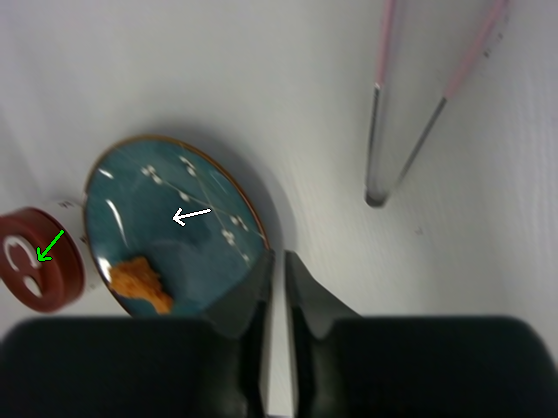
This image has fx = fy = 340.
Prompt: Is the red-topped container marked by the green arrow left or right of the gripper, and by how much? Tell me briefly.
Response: About 24.2 cm left, I think.

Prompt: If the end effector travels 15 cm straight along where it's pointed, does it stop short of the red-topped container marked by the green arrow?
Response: no

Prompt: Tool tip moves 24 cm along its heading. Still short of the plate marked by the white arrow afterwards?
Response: no

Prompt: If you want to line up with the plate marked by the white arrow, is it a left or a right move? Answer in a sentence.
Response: I'd say left.

